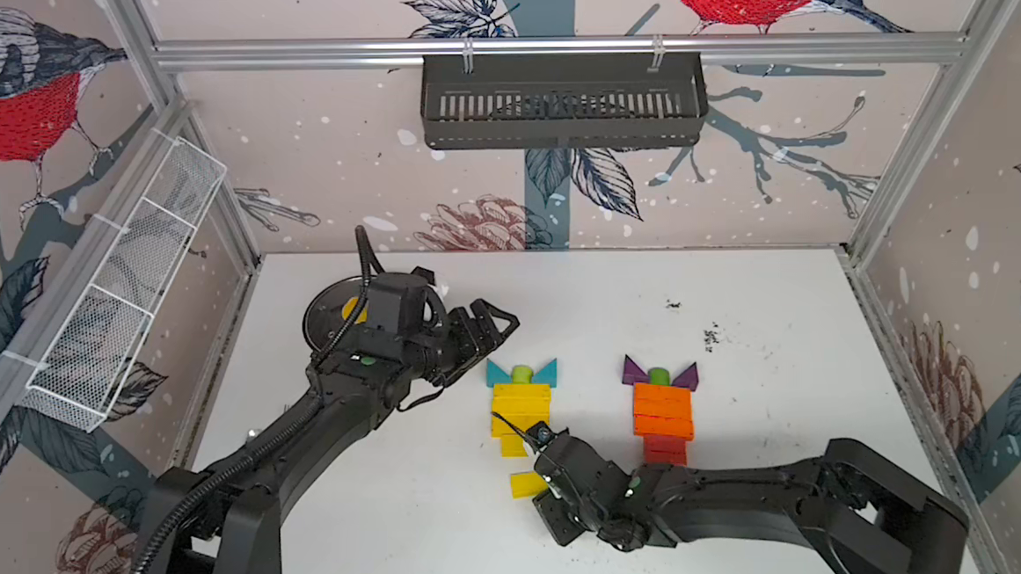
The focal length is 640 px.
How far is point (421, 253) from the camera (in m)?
1.27
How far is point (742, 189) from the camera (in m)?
1.17
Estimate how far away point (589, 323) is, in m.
1.12
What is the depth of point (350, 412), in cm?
58.8
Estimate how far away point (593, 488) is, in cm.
70.1
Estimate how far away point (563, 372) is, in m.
1.06
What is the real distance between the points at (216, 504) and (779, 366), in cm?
88.5
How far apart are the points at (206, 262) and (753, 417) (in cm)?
97.0
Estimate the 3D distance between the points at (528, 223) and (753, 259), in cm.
43.9
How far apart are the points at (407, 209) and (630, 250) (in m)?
0.44
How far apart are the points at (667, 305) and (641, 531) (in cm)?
56.5
